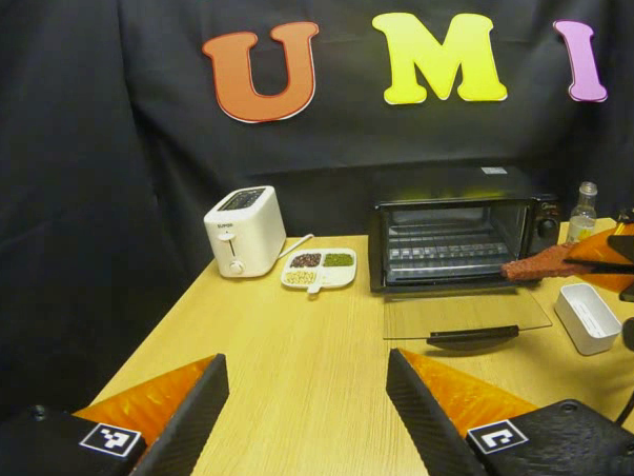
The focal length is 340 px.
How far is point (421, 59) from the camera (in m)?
0.732
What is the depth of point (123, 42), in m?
0.681
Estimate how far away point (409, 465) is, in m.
0.253
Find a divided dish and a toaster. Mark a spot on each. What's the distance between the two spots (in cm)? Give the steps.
Divided dish: at (320, 268), depth ~ 67.3 cm
Toaster: at (244, 230), depth ~ 63.2 cm
Offset in the image plane ~ 17.1 cm
Depth offset = 67.3 - 63.2 = 4.1 cm
Straight-line distance = sqrt(offset in the image plane**2 + depth offset**2) = sqrt(17.1**2 + 4.1**2) = 17.6 cm
